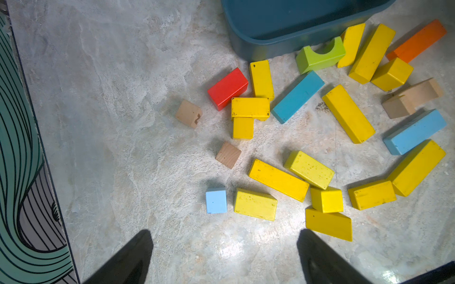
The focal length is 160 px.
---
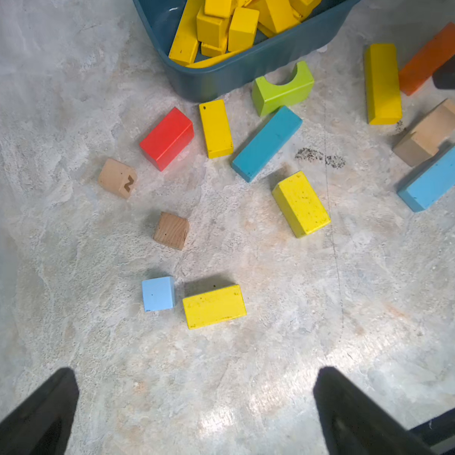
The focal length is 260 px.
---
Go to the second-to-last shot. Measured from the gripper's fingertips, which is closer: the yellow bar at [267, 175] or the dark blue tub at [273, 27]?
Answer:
The yellow bar.
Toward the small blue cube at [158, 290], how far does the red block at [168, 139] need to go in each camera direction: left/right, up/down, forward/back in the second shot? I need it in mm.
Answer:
7 mm to the left, 148 mm down, 25 mm back.
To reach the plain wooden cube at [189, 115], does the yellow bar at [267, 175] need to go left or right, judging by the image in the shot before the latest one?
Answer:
Left.
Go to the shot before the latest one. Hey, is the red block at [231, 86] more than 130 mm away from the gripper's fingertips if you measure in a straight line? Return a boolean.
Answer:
True
